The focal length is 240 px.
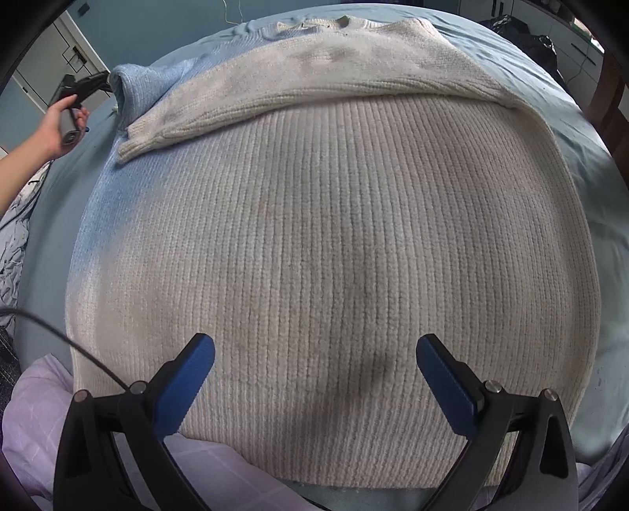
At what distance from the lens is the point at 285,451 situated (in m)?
0.12

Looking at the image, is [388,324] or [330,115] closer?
[388,324]

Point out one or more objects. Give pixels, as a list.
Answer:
- blue-grey bed sheet [606, 177]
- black cable [78, 348]
- cream ribbed knit sweater [334, 256]

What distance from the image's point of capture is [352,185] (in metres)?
0.17

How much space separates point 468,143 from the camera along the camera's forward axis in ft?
0.54

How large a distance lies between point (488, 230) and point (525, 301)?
5.9 centimetres

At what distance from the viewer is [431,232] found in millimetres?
150

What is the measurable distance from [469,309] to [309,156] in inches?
6.45

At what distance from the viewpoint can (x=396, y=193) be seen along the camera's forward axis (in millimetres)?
161

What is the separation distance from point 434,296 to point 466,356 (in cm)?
4.5

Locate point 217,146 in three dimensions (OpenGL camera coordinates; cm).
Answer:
(-10.2, 12.9, -20.5)

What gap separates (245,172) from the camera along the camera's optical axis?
18.7 cm

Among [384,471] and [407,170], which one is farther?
[407,170]

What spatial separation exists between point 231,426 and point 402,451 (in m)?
0.11

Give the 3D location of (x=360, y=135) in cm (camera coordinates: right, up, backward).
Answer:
(3.6, 11.8, -18.1)

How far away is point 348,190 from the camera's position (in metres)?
0.17

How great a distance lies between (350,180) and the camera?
169mm
